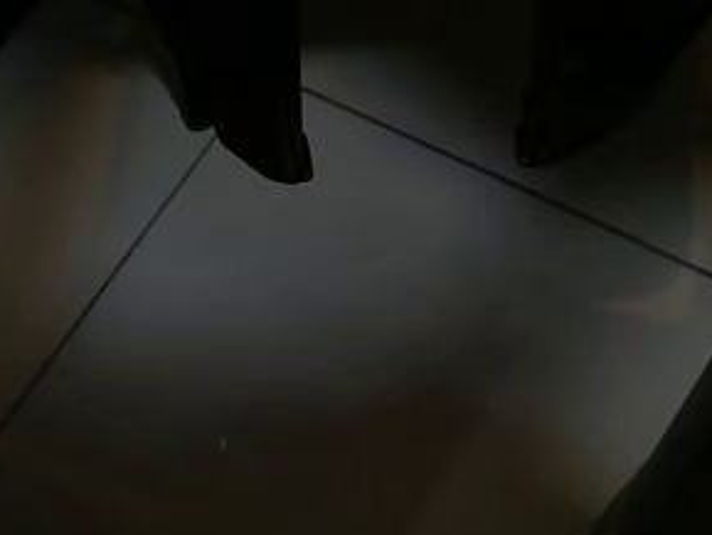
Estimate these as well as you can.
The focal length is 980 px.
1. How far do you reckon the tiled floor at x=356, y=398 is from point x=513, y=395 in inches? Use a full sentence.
Taking depth into account, the tiled floor at x=356, y=398 and point x=513, y=395 are 3.7 in apart.
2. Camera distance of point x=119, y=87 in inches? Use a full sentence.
The estimated depth of point x=119, y=87 from the camera is 29.3 in.
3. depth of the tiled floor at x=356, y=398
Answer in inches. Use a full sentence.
Seen from the camera, the tiled floor at x=356, y=398 lies at a depth of 23.5 in.
